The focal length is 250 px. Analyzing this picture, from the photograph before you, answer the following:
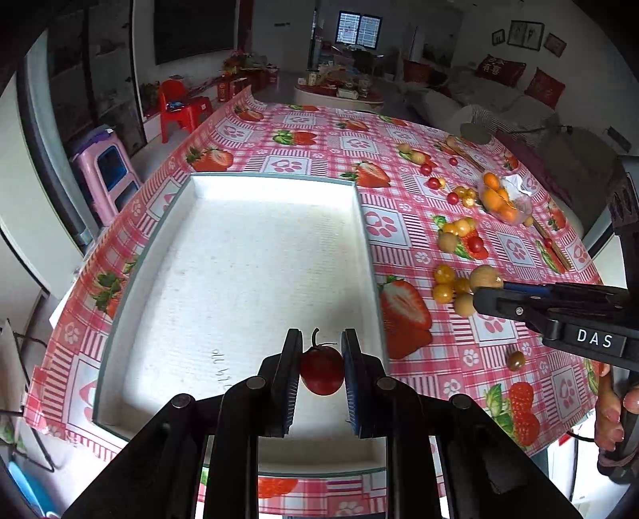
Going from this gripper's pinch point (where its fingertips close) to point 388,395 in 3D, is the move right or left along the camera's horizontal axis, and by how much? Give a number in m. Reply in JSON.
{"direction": "right", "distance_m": 0.022}

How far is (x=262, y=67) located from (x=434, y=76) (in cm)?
254.7

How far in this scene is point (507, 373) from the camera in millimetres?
189

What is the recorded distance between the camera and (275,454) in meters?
0.134

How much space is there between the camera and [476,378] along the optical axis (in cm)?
18.6

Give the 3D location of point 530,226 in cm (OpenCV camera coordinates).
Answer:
(44.2, -9.8, 37.6)

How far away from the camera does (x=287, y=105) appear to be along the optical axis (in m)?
0.566

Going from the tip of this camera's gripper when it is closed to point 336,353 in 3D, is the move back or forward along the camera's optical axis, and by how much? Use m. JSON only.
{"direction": "back", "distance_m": 0.019}

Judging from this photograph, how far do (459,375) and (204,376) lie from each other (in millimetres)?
218

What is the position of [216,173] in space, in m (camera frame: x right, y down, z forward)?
(-0.129, -0.122, 0.265)

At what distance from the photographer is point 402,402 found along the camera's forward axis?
0.066 metres

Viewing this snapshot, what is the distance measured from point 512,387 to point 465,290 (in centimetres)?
12.3

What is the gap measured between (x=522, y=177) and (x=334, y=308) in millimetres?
678

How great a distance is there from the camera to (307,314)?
206 mm

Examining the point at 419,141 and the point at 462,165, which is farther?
the point at 419,141

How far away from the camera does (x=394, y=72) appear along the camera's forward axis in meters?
3.191

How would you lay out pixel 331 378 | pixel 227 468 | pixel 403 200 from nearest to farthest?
pixel 227 468
pixel 331 378
pixel 403 200

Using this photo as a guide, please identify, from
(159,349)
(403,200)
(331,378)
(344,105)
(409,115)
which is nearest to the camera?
(331,378)

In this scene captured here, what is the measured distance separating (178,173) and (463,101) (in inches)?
126.86

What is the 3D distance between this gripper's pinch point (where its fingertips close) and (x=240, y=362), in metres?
0.081

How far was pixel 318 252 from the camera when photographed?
25.0cm

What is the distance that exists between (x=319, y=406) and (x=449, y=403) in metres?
0.118

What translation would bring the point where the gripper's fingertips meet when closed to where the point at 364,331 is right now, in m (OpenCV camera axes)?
(0.036, 0.014, 0.071)

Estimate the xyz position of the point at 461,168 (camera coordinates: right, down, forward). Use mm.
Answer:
(322, -241, 465)

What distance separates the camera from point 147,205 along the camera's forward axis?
0.748 ft

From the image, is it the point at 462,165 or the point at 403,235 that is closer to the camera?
the point at 403,235

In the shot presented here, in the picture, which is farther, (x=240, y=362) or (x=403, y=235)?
(x=403, y=235)
